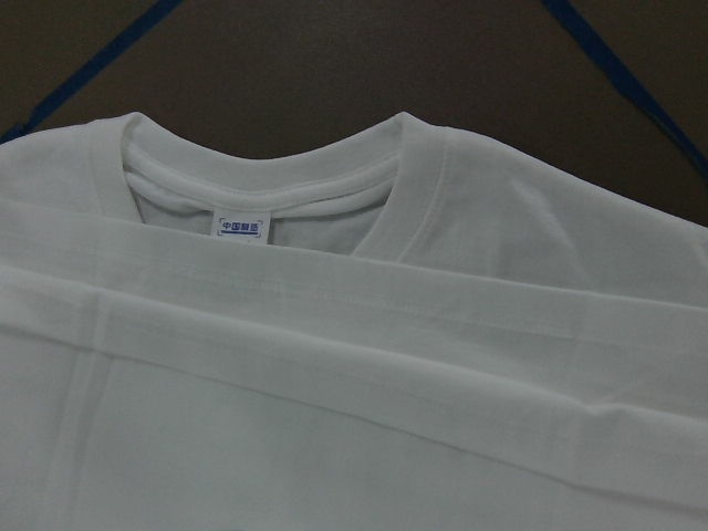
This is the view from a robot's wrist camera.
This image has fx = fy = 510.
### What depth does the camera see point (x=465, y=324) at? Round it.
24 centimeters

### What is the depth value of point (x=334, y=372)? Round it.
25 centimeters

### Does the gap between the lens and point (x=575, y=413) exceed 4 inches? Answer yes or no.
Yes

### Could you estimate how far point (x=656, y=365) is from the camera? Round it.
23 centimeters

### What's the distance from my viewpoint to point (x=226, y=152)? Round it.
27 centimeters

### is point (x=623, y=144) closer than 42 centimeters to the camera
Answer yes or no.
Yes

